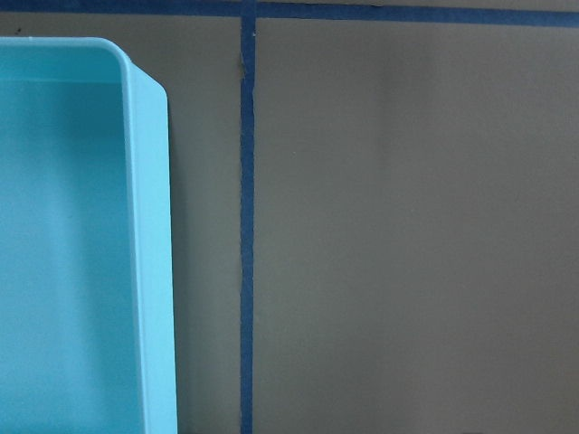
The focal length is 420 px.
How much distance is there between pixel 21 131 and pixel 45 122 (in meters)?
0.02

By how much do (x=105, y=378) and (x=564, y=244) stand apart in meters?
0.39

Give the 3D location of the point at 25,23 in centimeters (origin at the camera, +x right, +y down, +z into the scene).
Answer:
(-18.7, -13.6, 29.4)

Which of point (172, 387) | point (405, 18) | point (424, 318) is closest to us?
point (405, 18)

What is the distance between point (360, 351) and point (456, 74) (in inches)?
9.04

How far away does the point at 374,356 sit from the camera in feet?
1.15

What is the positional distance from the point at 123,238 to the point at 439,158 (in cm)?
24.9

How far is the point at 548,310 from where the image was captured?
0.34 m

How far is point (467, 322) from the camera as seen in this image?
0.34 meters

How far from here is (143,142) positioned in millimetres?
232

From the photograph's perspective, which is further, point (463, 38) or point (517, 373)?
point (517, 373)

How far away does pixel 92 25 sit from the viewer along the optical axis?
0.29 metres

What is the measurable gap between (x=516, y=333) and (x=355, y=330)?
0.443 feet

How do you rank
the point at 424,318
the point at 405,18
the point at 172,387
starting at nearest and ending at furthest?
1. the point at 405,18
2. the point at 172,387
3. the point at 424,318

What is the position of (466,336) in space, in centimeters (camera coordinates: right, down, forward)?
(14.6, 10.1, 34.8)

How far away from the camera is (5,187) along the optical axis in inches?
12.28

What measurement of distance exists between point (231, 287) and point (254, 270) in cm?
2.3

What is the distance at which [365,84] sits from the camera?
12.09 inches

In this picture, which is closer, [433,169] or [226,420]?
[433,169]

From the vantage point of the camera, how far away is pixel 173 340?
1.067 ft

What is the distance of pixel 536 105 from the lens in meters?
0.31

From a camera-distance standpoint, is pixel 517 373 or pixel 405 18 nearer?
pixel 405 18

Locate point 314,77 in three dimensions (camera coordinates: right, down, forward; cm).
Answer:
(1.7, -10.1, 30.5)
